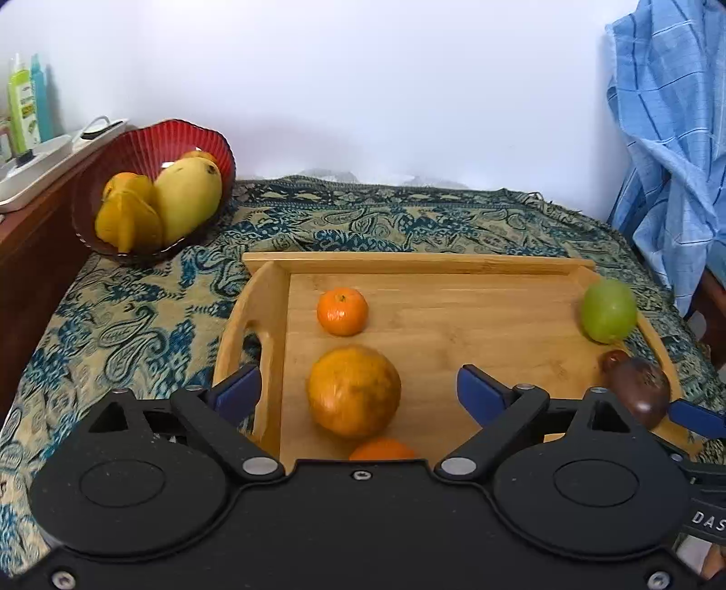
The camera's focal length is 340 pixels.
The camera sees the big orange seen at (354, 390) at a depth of 16.7 cm.
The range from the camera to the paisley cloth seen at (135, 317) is 25.5 cm.
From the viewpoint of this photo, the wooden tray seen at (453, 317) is 27.2 cm away.
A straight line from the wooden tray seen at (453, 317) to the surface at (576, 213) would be 39.1 cm long.
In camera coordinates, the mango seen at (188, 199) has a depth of 30.1 cm.
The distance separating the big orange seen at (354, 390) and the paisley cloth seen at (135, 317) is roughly 21.9 cm.
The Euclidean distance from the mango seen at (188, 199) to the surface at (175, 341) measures 14.9 cm.
